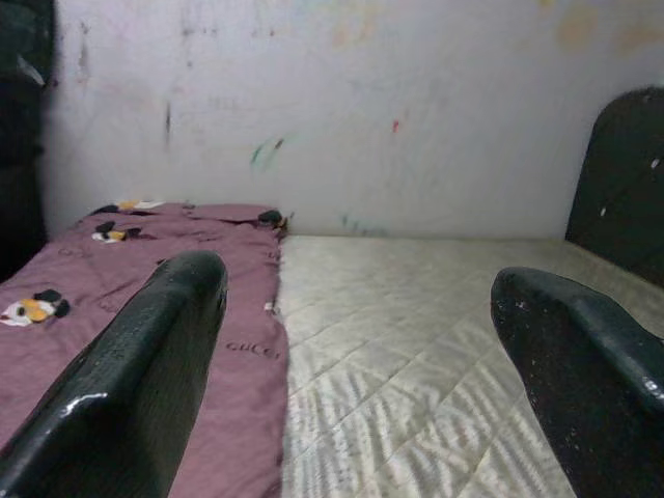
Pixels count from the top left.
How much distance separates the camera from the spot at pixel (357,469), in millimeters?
542 mm

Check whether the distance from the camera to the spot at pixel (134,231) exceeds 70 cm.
yes

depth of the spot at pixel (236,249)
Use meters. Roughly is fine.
1.12 m

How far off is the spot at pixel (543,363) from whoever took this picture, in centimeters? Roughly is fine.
8 cm

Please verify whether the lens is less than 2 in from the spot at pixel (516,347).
no

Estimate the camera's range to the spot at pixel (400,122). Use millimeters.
1339 mm

